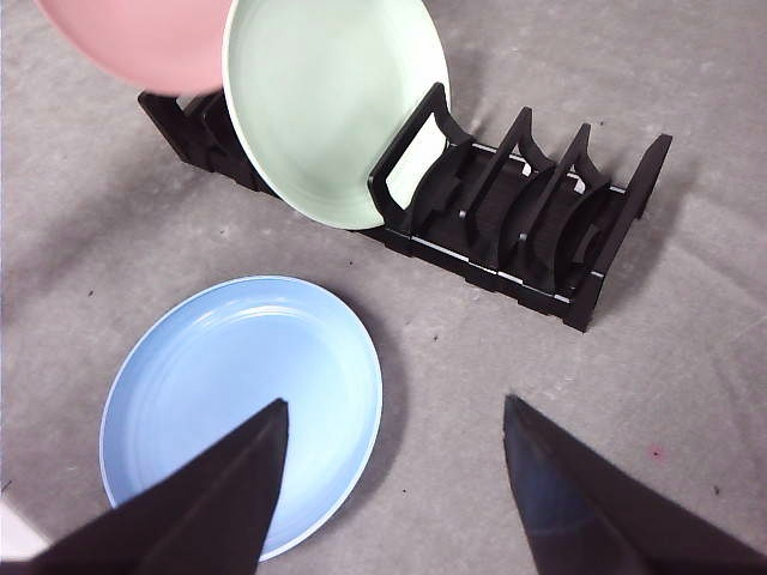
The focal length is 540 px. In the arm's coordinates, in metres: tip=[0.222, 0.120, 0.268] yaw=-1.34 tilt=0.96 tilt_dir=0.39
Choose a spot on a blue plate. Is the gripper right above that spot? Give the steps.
Blue plate: at (241, 401)
Spot straight below the gripper: (475, 553)
Offset right in the image: about -0.159 m
Offset up in the image: about 0.098 m
Image right, in the arm's axes = (cos(yaw), sin(yaw)) = (cos(-1.34), sin(-1.34)) = (0.229, -0.973)
Image up, in the arm's axes = (-sin(yaw), cos(yaw)) = (0.973, 0.229)
Move = offset right * image right + offset up * image up = -0.159 * (0.229, -0.973) + 0.098 * (0.973, 0.229) = (0.059, 0.177) m
Target = tip + move = (0.222, 0.120) + (0.059, 0.177) = (0.281, 0.297) m
Length of the move = sqrt(0.059^2 + 0.177^2) = 0.187 m
Lined up (within 0.02 m)? 0.187 >= 0.02, so no
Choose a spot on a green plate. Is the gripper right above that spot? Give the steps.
Green plate: at (330, 101)
Spot straight below the gripper: (475, 553)
Offset right in the image: about -0.078 m
Offset up in the image: about 0.293 m
Image right, in the arm's axes = (cos(yaw), sin(yaw)) = (cos(-1.34), sin(-1.34)) = (0.229, -0.973)
Image up, in the arm's axes = (-sin(yaw), cos(yaw)) = (0.973, 0.229)
Move = offset right * image right + offset up * image up = -0.078 * (0.229, -0.973) + 0.293 * (0.973, 0.229) = (0.267, 0.143) m
Target = tip + move = (0.222, 0.120) + (0.267, 0.143) = (0.489, 0.263) m
Length of the move = sqrt(0.267^2 + 0.143^2) = 0.303 m
Lined up (within 0.02 m)? 0.303 >= 0.02, so no
